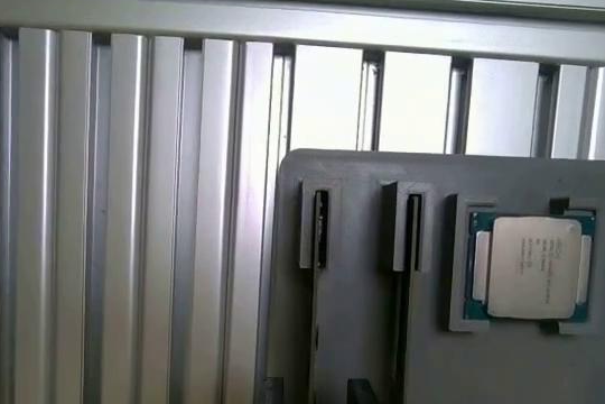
Query: Determine whether the square processor chip is narrower than 4 cm.
Result: no
Query: Guess how far the square processor chip is from the lens. Answer in cm.
Result: 18.0 cm
